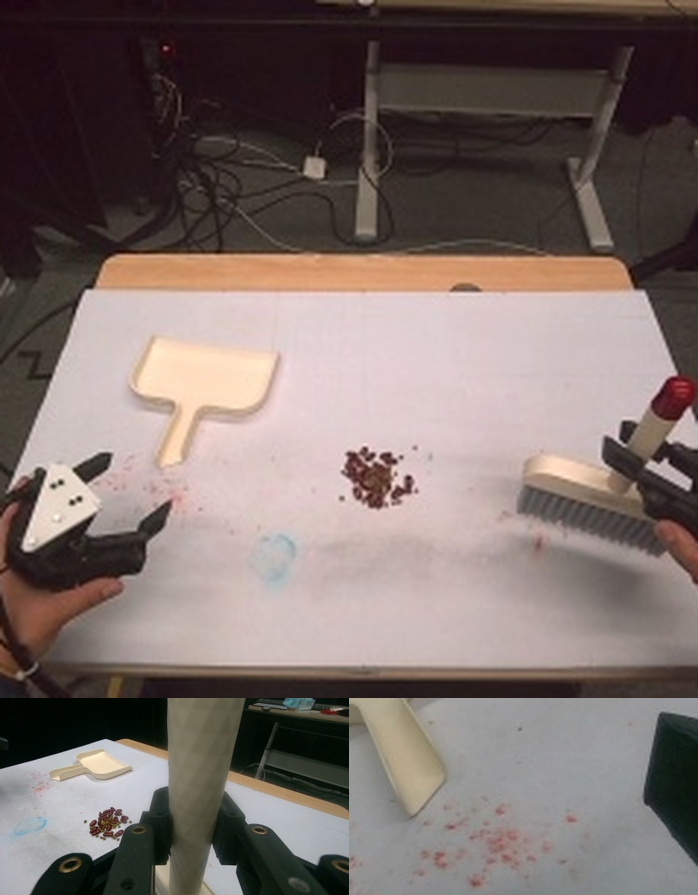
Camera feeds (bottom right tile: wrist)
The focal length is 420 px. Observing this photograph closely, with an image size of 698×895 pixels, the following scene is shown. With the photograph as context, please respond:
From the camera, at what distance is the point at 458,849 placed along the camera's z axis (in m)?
0.190

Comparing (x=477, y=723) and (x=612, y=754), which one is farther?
(x=477, y=723)

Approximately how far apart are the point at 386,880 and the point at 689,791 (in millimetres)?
137

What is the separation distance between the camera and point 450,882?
181 millimetres

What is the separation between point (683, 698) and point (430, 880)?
0.530ft

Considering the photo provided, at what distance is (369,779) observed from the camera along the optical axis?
0.218m

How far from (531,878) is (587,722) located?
0.307 ft

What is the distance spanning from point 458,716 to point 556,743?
6.2 cm

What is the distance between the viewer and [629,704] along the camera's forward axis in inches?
9.17

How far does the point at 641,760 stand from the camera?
21.0cm

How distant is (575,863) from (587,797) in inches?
1.33

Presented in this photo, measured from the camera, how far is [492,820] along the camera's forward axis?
0.646 feet

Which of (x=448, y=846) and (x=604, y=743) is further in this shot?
(x=604, y=743)

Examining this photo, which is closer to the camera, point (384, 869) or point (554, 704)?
point (384, 869)

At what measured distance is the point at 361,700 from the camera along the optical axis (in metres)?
0.257

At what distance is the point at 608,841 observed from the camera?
186 mm

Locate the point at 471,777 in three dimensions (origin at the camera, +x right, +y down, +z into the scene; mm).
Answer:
(-27, -9, 213)

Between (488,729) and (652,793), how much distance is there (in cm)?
14.0

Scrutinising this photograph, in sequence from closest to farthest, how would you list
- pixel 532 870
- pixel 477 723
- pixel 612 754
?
pixel 532 870 → pixel 612 754 → pixel 477 723

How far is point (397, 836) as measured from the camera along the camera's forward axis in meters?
0.196

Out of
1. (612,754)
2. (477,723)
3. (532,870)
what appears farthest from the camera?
(477,723)

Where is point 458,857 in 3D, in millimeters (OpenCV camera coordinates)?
(-30, 27, 187)

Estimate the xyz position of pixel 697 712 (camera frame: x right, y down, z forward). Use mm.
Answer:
(89, -44, 226)
